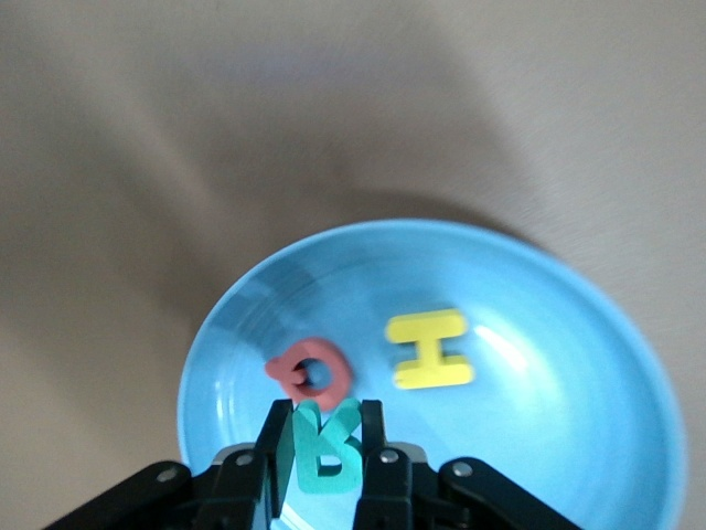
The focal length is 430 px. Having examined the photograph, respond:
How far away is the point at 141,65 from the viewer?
177 millimetres

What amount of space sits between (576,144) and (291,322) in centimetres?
13.1

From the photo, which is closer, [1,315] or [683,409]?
[683,409]

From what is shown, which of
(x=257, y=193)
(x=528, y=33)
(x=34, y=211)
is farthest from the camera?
(x=34, y=211)

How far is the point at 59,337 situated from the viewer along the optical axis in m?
0.22

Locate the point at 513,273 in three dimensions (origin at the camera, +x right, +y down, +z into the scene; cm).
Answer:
(5.8, 0.2, 15.6)

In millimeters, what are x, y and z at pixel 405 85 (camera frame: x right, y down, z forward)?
(19, -68, 160)

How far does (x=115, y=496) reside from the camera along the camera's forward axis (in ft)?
0.33

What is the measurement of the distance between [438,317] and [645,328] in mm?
81

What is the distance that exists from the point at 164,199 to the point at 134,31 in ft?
0.23

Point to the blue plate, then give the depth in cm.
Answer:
(531,442), 17.9 cm

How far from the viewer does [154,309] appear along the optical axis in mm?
202

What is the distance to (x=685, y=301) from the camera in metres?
0.16

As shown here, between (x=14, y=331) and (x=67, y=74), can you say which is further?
(x=14, y=331)

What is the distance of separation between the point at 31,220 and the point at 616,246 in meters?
0.26

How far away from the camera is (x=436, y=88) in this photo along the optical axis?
15.9 cm

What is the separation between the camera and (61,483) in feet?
0.78

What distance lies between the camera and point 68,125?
0.19 metres
